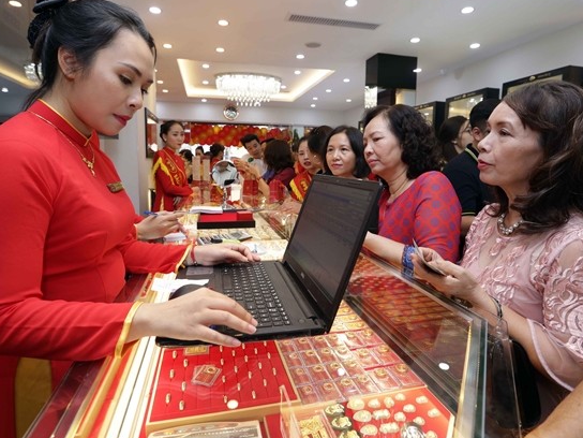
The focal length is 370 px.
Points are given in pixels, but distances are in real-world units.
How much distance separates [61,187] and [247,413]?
55 cm

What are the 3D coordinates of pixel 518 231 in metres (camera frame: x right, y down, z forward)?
(0.69, 0.04, 1.11)

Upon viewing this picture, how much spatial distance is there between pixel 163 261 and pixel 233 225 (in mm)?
1012

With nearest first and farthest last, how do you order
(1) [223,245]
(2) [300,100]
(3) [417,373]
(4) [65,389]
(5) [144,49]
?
(4) [65,389], (3) [417,373], (5) [144,49], (1) [223,245], (2) [300,100]

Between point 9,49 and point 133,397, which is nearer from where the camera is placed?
point 133,397

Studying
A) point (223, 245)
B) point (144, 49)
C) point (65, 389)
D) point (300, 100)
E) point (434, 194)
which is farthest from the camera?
point (300, 100)

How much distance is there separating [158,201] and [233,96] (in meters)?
5.09

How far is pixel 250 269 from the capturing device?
3.53ft

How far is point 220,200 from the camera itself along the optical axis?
11.9 ft

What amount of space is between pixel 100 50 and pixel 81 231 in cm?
41

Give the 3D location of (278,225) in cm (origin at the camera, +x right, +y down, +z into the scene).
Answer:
(-8, 4, 209)

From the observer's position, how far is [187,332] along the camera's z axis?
1.86 ft

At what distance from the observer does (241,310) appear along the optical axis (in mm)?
594

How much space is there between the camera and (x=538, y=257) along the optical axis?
98 centimetres

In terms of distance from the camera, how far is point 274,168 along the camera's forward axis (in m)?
4.54

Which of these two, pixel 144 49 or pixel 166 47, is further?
pixel 166 47

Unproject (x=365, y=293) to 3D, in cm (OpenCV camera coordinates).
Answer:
(20, 20, 100)

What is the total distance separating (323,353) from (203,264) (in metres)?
0.55

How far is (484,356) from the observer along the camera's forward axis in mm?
601

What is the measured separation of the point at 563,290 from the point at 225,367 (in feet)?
2.68

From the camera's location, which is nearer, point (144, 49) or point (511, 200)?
point (144, 49)

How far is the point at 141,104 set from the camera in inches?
36.2

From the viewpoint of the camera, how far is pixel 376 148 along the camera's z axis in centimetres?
183
